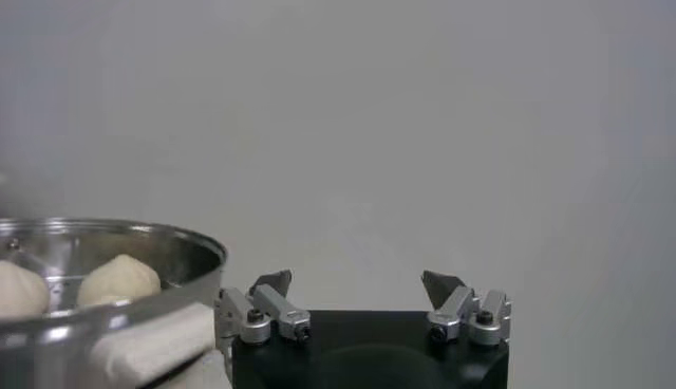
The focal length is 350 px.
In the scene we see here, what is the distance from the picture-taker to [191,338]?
0.242 m

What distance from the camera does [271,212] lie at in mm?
601

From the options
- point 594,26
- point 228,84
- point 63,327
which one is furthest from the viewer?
point 228,84

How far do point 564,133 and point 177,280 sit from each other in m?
0.504

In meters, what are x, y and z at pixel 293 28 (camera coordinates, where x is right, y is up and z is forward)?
(-0.082, 0.285, 0.584)

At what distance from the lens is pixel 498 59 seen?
17.87 inches

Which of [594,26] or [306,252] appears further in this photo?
[306,252]

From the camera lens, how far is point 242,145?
2.045ft

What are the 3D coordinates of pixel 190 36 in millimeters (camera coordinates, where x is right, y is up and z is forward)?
(-289, 310, 665)

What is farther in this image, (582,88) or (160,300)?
(582,88)

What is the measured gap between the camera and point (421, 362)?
133mm

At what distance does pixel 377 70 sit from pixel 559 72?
23.9 cm

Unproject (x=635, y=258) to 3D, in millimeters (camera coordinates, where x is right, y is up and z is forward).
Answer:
(333, -68, 394)

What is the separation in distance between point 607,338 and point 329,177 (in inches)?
16.42

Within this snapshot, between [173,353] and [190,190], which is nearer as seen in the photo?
[173,353]

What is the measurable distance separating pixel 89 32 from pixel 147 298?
31.78 inches

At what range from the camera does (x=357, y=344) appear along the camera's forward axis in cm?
14.4

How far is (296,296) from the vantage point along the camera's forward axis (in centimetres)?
58.2

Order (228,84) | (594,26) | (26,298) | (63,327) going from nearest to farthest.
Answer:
(63,327) → (26,298) → (594,26) → (228,84)

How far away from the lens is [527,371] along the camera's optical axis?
1.462 feet

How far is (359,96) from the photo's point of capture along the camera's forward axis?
0.540m

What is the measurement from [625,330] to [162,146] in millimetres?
790

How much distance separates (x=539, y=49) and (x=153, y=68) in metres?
0.684
